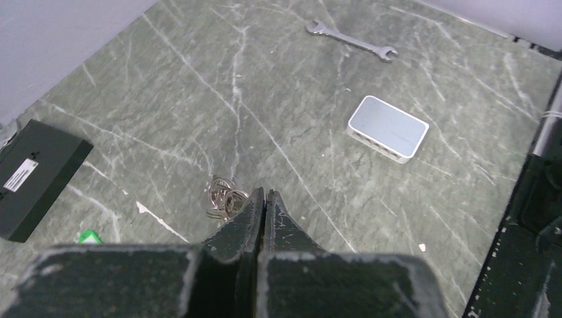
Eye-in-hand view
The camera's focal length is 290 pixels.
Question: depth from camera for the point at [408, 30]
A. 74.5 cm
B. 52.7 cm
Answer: B. 52.7 cm

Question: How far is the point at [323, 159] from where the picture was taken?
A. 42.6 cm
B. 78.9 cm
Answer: A. 42.6 cm

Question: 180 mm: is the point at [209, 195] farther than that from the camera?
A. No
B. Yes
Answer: B. Yes

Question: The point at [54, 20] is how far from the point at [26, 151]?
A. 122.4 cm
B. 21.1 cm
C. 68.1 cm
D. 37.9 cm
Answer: B. 21.1 cm

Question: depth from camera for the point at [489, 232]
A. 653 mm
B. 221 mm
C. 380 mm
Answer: C. 380 mm

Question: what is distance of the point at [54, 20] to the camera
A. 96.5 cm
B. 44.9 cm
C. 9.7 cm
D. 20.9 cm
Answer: B. 44.9 cm

